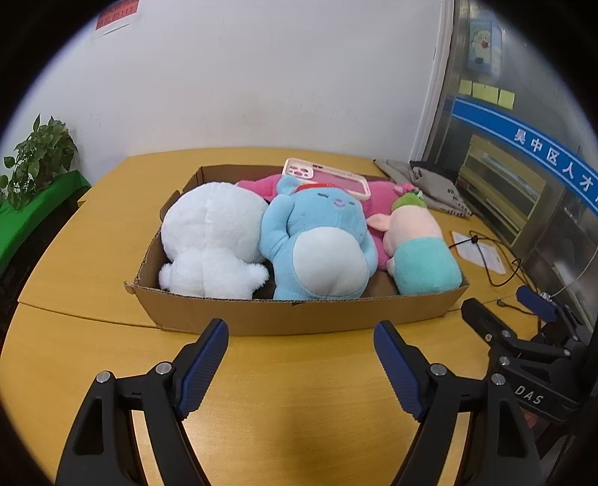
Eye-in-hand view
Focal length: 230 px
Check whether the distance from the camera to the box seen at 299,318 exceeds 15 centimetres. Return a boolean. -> true
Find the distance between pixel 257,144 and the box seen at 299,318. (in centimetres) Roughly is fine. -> around 84 centimetres
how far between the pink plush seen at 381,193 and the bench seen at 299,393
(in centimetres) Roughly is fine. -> around 34 centimetres
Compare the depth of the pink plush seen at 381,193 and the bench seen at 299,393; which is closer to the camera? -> the bench
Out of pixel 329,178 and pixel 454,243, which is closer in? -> pixel 329,178
